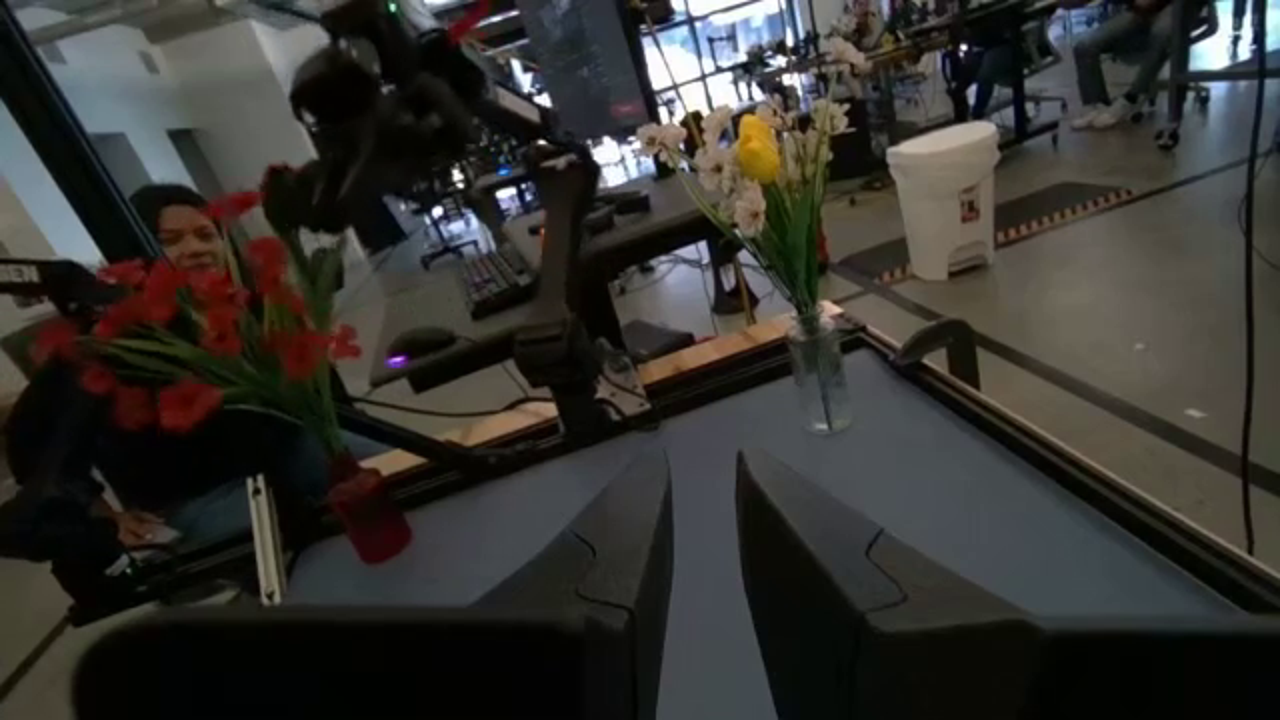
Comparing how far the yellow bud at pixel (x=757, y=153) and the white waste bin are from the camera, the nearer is the yellow bud.
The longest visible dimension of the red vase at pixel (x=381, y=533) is 12.3 centimetres.
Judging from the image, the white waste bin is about 62.0 centimetres long.
